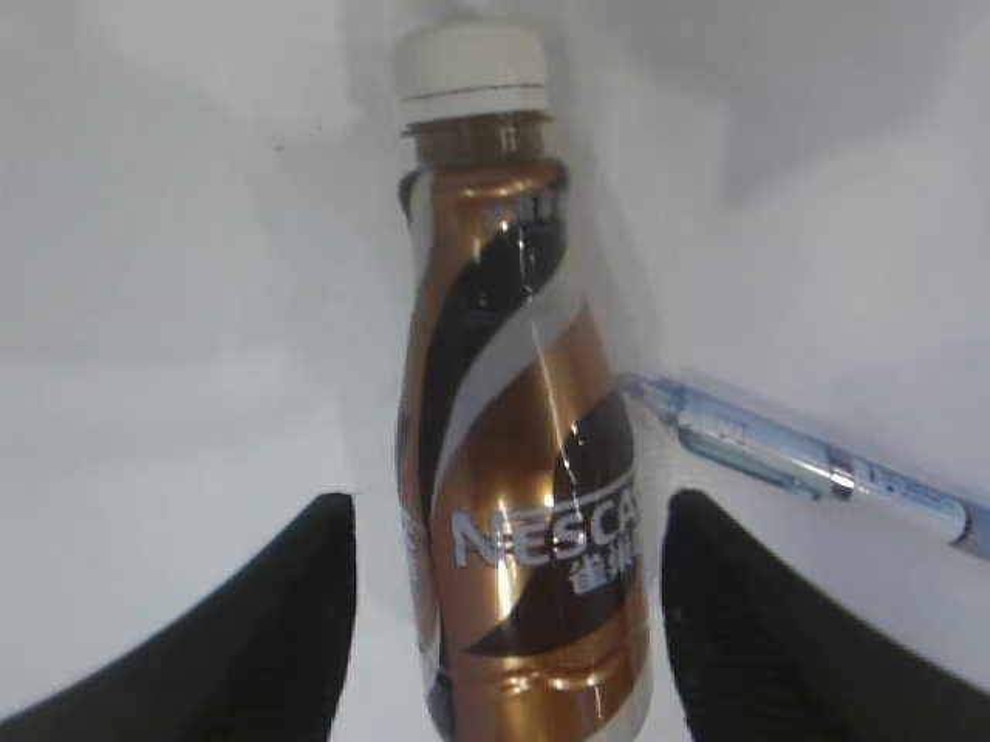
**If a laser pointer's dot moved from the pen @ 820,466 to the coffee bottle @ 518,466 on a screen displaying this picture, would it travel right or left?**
left

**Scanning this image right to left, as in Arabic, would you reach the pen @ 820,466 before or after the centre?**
before

